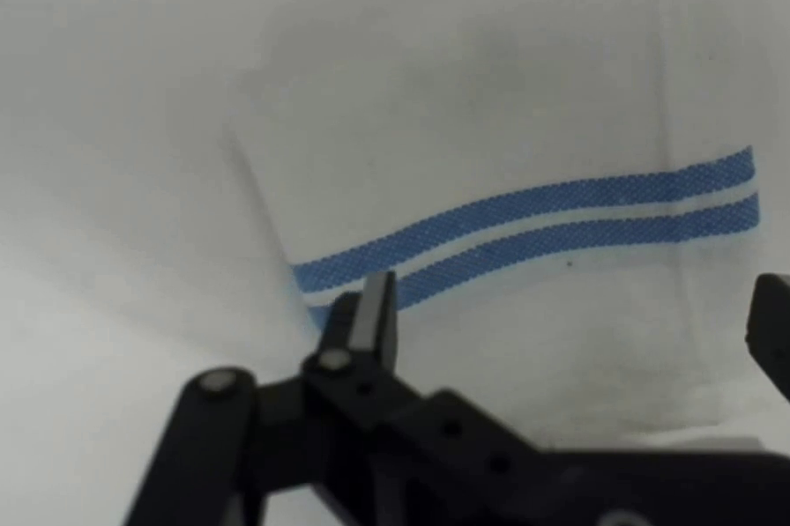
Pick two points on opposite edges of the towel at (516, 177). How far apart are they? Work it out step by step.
Real span ≈ 17.5 cm
Edge pixels: (257, 182), (754, 173)
Span in the image = √((754 - 257)² + (182 - 173)²) = 497 px
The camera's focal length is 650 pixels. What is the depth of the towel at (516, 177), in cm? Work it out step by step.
Distance from the camera = focal length × real span / span in the image = 650 × 17.5 / 497 = 22.9 cm
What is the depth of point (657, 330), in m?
0.25
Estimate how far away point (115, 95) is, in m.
0.20
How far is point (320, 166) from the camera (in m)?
0.21
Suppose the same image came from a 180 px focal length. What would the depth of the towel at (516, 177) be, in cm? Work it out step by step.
Distance from the camera = focal length × real span / span in the image = 180 × 17.5 / 497 = 6.3 cm
